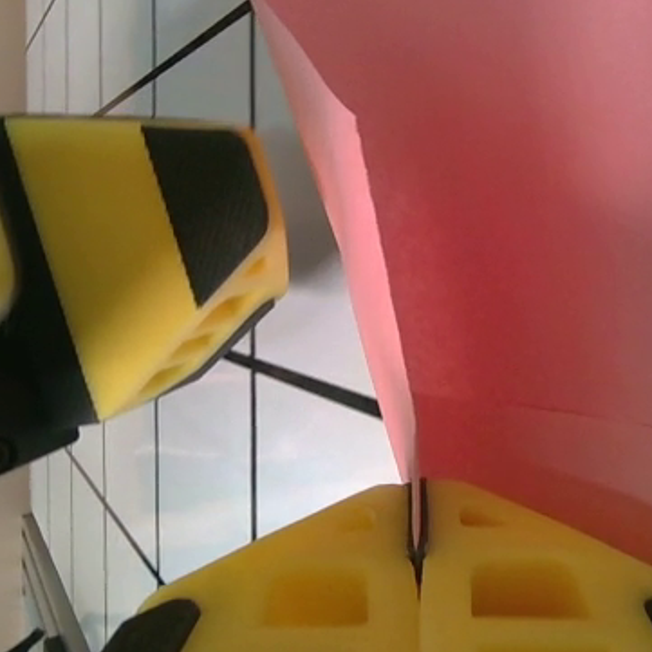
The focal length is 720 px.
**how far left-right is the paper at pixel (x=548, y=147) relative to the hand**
right: 18 mm

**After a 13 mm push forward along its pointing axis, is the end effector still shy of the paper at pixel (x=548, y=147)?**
yes

